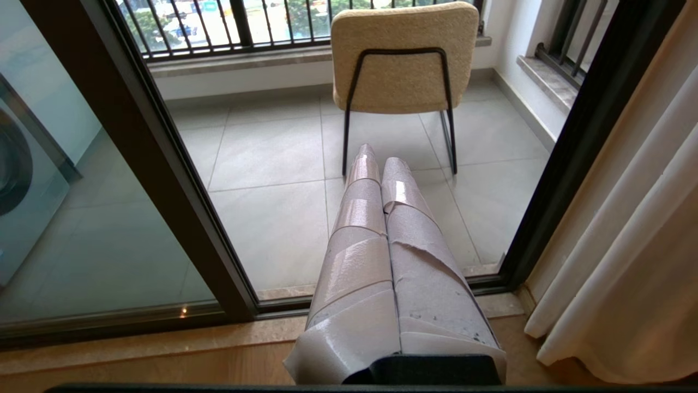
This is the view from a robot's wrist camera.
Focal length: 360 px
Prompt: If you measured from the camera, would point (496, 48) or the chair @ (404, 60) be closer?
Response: chair @ (404, 60)

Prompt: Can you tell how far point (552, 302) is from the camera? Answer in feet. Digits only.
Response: 3.1

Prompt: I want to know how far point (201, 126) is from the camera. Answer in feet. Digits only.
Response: 6.9

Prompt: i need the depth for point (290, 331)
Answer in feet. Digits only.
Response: 3.9

